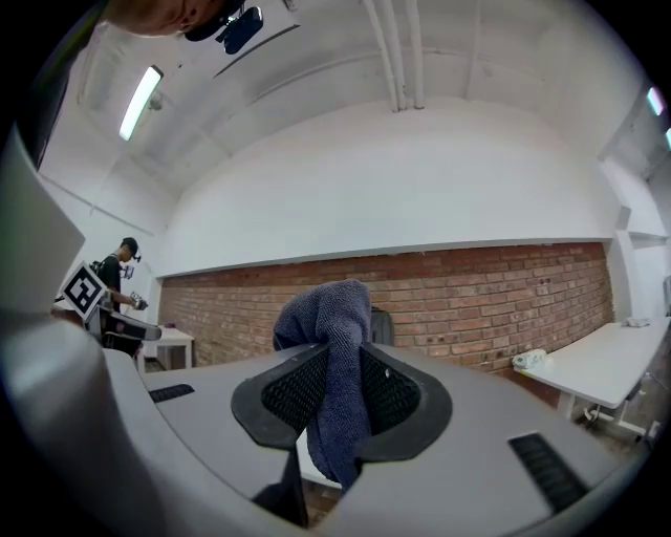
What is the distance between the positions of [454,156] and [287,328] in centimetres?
120.8

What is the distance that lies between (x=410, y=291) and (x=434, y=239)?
287mm

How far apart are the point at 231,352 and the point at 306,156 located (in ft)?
5.440

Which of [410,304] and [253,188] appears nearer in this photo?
[410,304]

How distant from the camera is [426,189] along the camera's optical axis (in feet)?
2.431

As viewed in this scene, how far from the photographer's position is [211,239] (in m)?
1.232

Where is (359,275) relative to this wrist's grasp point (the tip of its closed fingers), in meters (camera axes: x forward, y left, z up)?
(0.787, -0.102, 0.006)

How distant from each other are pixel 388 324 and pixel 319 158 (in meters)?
1.188

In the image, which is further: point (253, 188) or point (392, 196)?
point (253, 188)

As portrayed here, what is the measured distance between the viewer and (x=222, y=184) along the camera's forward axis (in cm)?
148.2

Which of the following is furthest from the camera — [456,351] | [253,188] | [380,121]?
[253,188]

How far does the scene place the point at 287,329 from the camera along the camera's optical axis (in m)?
0.111

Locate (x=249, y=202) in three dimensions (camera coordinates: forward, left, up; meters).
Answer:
(1.159, 0.779, 0.536)

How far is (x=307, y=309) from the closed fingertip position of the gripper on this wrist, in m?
0.029

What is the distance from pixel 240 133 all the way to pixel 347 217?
201.0 cm

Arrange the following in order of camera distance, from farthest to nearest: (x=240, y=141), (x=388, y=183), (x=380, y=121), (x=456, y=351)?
(x=240, y=141) > (x=380, y=121) > (x=388, y=183) > (x=456, y=351)

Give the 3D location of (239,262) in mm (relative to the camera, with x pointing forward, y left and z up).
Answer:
(1011, 730, 31)

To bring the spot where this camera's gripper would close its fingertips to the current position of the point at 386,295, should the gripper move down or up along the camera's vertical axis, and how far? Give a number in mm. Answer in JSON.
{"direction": "down", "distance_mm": 97}

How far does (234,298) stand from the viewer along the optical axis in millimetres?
1136

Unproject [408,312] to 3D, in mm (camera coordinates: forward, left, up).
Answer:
(762, -337, -230)

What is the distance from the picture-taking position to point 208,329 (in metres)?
1.145

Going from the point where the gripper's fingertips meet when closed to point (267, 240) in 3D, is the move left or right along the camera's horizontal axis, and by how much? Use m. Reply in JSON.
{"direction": "left", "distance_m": 0.478}

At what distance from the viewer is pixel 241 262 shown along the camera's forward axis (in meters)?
1.004

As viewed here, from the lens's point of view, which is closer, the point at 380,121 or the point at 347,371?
the point at 347,371

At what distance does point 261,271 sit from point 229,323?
52.6 centimetres

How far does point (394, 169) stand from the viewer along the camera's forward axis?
2.717 ft

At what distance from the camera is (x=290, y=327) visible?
111 mm
